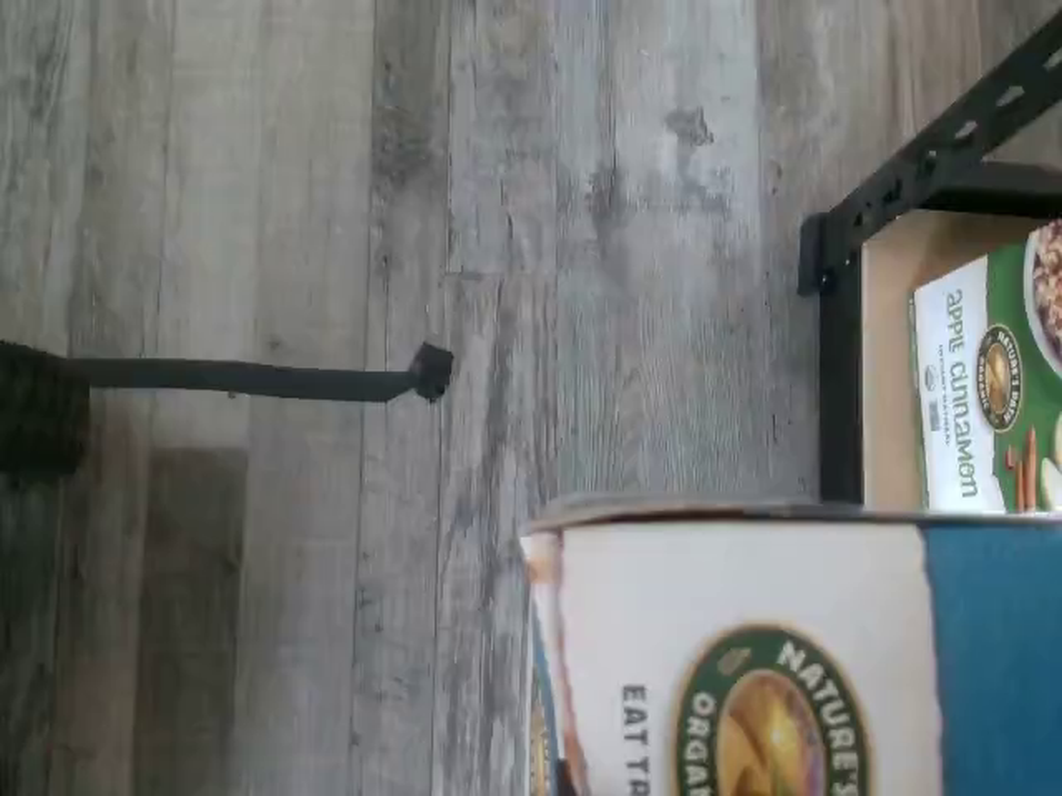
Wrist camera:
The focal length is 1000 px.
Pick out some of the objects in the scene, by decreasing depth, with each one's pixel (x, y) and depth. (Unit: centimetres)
- apple cinnamon oatmeal box: [988, 332], 47.2 cm
- black metal shelf: [943, 168], 46.1 cm

